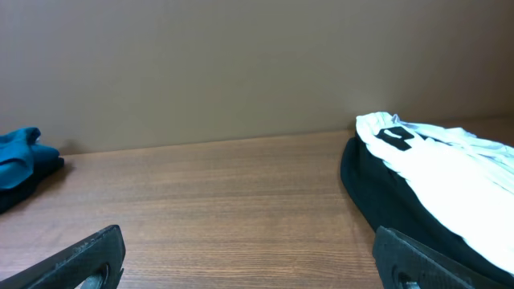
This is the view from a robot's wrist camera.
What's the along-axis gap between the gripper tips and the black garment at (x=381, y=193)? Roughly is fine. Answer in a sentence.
The forward distance from the fingertips along the gripper's axis to the black garment at (x=381, y=193) is 24 centimetres.
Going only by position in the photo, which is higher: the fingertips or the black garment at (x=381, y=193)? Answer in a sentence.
In the photo, the black garment at (x=381, y=193) appears higher than the fingertips.
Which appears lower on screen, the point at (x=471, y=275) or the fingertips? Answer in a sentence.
In the camera image, the point at (x=471, y=275) appears lower than the fingertips.
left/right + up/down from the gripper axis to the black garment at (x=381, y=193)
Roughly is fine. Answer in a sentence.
Aligning the claw with the black garment at (x=381, y=193) in the tool frame takes 18 centimetres right and 15 centimetres down.
